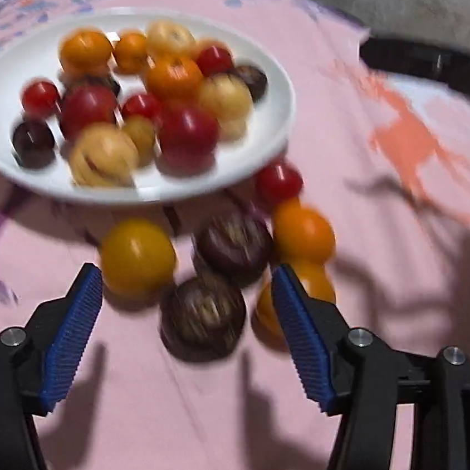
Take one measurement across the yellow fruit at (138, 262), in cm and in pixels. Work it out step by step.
Real size ≈ 3.8 cm
Opposite edges: (129, 219), (146, 297)
Size in the image = √((146 − 129)² + (297 − 219)²) = 80 px
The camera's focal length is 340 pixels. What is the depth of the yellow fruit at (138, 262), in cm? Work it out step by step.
Distance from the camera = focal length × real size / size in the image = 340 × 3.8 / 80 = 16.1 cm
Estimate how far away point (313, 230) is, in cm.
16.8
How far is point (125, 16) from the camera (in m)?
0.329
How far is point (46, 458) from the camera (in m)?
0.107
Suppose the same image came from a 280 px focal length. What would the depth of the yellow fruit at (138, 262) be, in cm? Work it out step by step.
Distance from the camera = focal length × real size / size in the image = 280 × 3.8 / 80 = 13.3 cm
